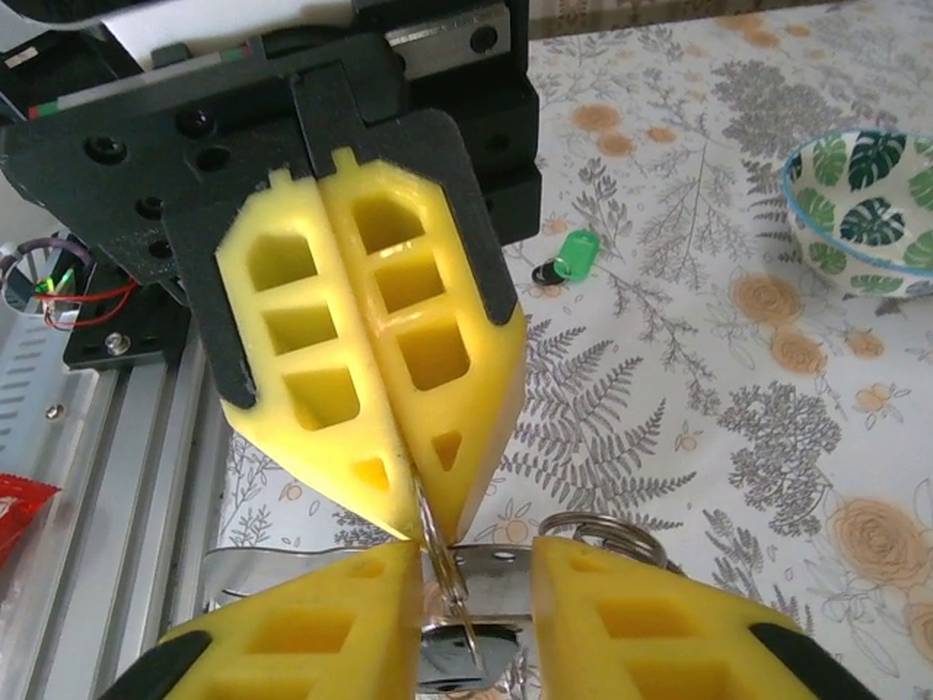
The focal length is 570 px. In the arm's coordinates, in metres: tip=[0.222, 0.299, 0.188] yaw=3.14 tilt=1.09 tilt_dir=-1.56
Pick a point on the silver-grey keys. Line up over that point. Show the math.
Silver-grey keys: pixel (443, 566)
Where the gripper would land: (491, 695)
Offset right in the image ≈ -0.006 m
Offset up in the image ≈ 0.000 m
Image right, in the arm's axes = (cos(yaw), sin(yaw)) = (cos(3.14), sin(3.14)) = (-1.000, 0.002)
Image up, in the arm's axes = (-sin(yaw), cos(yaw)) = (-0.002, -1.000)
Move = offset right * image right + offset up * image up = -0.006 * (-1.000, 0.002) + 0.000 * (-0.002, -1.000) = (0.006, 0.000) m
Target = tip + move = (0.222, 0.299) + (0.006, 0.000) = (0.228, 0.299) m
Length of the move = sqrt(0.006^2 + 0.000^2) = 0.006 m
Lined up before moving (within 0.02 m)? 0.006 < 0.02, so yes
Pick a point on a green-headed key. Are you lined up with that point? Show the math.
Green-headed key: pixel (580, 251)
Where the gripper would land: (491, 695)
Offset right in the image ≈ 0.068 m
Offset up in the image ≈ 0.246 m
Image right, in the arm's axes = (cos(yaw), sin(yaw)) = (cos(3.14), sin(3.14)) = (-1.000, 0.002)
Image up, in the arm's axes = (-sin(yaw), cos(yaw)) = (-0.002, -1.000)
Move = offset right * image right + offset up * image up = 0.068 * (-1.000, 0.002) + 0.246 * (-0.002, -1.000) = (-0.068, -0.246) m
Target = tip + move = (0.222, 0.299) + (-0.068, -0.246) = (0.154, 0.053) m
Length of the move = sqrt((-0.068)^2 + (-0.246)^2) = 0.255 m
Lined up (within 0.02 m)? 0.255 >= 0.02, so no
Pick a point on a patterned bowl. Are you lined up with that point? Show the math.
Patterned bowl: pixel (860, 204)
Where the gripper would land: (491, 695)
Offset right in the image ≈ 0.249 m
Offset up in the image ≈ 0.262 m
Image right, in the arm's axes = (cos(yaw), sin(yaw)) = (cos(3.14), sin(3.14)) = (-1.000, 0.002)
Image up, in the arm's axes = (-sin(yaw), cos(yaw)) = (-0.002, -1.000)
Move = offset right * image right + offset up * image up = 0.249 * (-1.000, 0.002) + 0.262 * (-0.002, -1.000) = (-0.250, -0.262) m
Target = tip + move = (0.222, 0.299) + (-0.250, -0.262) = (-0.028, 0.037) m
Length of the move = sqrt((-0.250)^2 + (-0.262)^2) = 0.362 m
Lined up (within 0.02 m)? 0.362 >= 0.02, so no
